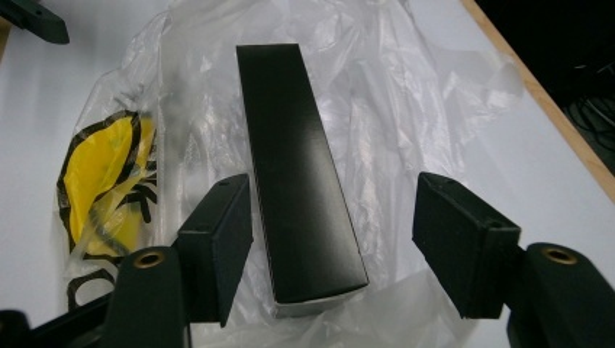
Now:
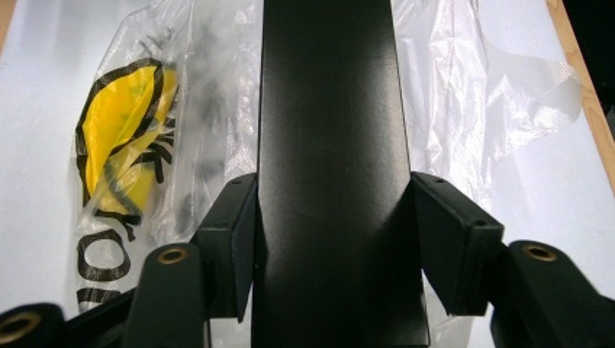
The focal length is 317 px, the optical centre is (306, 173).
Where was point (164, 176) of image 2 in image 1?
[151, 215]
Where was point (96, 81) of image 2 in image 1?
[74, 137]
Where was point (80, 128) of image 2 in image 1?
[61, 181]
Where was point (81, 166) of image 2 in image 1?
[65, 216]
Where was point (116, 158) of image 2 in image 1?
[101, 203]
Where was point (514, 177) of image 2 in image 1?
[488, 166]
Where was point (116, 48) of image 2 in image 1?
[92, 105]
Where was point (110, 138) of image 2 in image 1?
[93, 187]
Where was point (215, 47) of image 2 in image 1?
[186, 91]
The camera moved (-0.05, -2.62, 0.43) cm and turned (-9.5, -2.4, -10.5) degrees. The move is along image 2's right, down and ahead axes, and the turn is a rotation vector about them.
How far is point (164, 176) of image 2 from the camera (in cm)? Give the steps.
Same point in image 1: (151, 215)
Lens distortion: small
Without the rotation = (151, 215) rotated by (9.5, 2.4, 10.5) degrees = (167, 135)
Parallax in y = 135 - 176 = -41 px
Pixels from centre = 135 - 173 = -38 px
Depth = (focal length × move down - pixels from centre × move ahead) / parallax = (317 × (-2.62) - (-38) × 0.43) / (-41) = (-830.54 - (-16.34)) / (-41) = -814.2 / (-41) = 19.9 cm
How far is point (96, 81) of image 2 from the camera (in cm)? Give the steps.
Same point in image 1: (74, 137)
Lens distortion: small
Without the rotation = (74, 137) rotated by (9.5, 2.4, 10.5) degrees = (99, 43)
Parallax in y = 43 - 81 = -38 px
Pixels from centre = 43 - 173 = -130 px
Depth = (focal length × move down - pixels from centre × move ahead) / parallax = (317 × (-2.62) - (-130) × 0.43) / (-38) = (-830.54 - (-55.9)) / (-38) = -774.64 / (-38) = 20.4 cm
